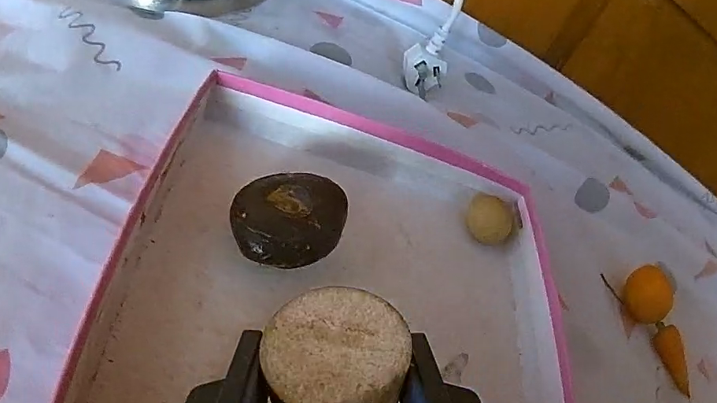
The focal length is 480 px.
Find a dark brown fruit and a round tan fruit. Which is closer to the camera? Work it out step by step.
Dark brown fruit: at (289, 220), depth ≈ 18.5 cm
Round tan fruit: at (336, 366), depth ≈ 9.9 cm
Depths: 9.9 < 18.5
Closer: round tan fruit
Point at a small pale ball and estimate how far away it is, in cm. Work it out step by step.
Position in the image: (491, 219)
Edge pixels: (479, 242), (500, 199)
Size in the image = √((500 − 479)² + (242 − 199)²) = 48 px
Physical size ≈ 2.6 cm
Distance = focal length × physical size ÷ size in the image = 480 × 2.6 ÷ 48 = 26.0 cm
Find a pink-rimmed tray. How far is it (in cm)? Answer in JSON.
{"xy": [545, 293], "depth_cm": 21.5}
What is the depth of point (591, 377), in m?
0.231
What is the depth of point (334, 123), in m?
0.242
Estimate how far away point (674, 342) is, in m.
0.266
